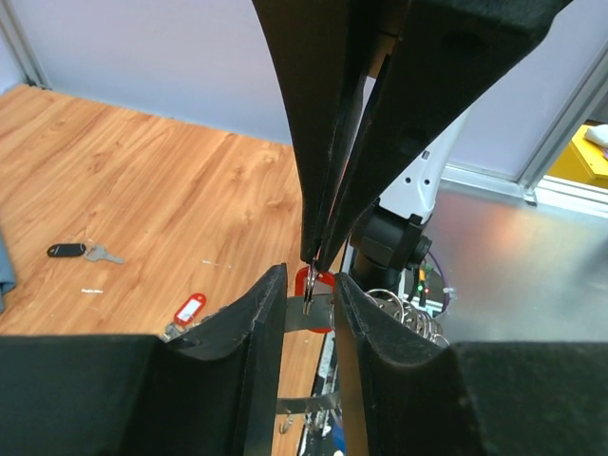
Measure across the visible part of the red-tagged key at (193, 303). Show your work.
Actual size ≈ 4.7 cm
Endpoints: (178, 324), (202, 293)
Apparent size = √((202 − 178)² + (324 − 293)²) = 39 px
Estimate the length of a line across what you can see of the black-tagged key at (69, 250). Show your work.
Actual size ≈ 5.0 cm
Endpoints: (47, 250), (85, 250)
Apparent size = 85 − 47 = 38 px
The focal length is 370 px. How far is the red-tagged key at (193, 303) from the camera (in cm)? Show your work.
Distance from the camera = focal length × actual size / apparent size = 370 × 4.7 / 39 = 44.6 cm
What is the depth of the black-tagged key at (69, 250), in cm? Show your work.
Distance from the camera = focal length × actual size / apparent size = 370 × 5.0 / 38 = 48.7 cm
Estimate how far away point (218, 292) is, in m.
0.477
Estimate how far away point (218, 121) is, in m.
0.766
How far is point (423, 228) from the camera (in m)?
0.383
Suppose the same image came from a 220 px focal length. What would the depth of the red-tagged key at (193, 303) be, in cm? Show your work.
Distance from the camera = focal length × actual size / apparent size = 220 × 4.7 / 39 = 26.5 cm
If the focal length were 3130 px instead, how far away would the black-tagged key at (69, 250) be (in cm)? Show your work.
Distance from the camera = focal length × actual size / apparent size = 3130 × 5.0 / 38 = 411.8 cm
